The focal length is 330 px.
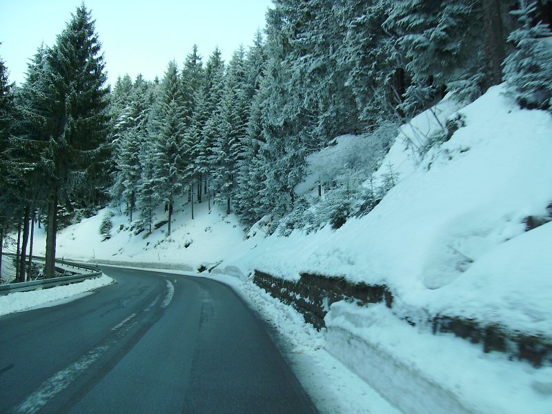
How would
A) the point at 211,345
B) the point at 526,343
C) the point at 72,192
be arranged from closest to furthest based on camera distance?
the point at 526,343 < the point at 211,345 < the point at 72,192

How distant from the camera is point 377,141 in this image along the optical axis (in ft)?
45.8

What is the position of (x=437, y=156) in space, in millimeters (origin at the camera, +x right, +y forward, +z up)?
(2952, 6066, 917)

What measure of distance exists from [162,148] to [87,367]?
41.1m

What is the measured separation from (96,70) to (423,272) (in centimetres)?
2072

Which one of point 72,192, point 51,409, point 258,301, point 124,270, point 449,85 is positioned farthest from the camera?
point 124,270

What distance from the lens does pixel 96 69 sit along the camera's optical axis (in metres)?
18.6

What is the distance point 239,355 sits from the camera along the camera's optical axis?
4.98m

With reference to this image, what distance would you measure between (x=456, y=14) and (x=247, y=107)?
104 feet

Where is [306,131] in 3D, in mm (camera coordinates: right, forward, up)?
(2055, 22156, 5056)

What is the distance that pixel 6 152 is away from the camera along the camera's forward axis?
628 inches

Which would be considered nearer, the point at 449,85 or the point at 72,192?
the point at 449,85

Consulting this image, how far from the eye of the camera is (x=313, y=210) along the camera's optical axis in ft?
52.4

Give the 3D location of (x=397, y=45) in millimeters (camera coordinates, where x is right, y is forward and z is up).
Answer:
(4828, 13125, 6387)

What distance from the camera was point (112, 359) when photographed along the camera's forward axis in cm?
460

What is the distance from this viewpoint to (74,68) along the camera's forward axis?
17.6 metres

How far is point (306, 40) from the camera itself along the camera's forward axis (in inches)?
671

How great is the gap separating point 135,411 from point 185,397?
514 mm

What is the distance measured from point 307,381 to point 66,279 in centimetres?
1444

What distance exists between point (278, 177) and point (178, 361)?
2149 centimetres

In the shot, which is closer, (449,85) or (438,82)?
(449,85)

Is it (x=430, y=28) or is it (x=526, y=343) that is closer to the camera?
(x=526, y=343)

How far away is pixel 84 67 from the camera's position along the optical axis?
17.8m
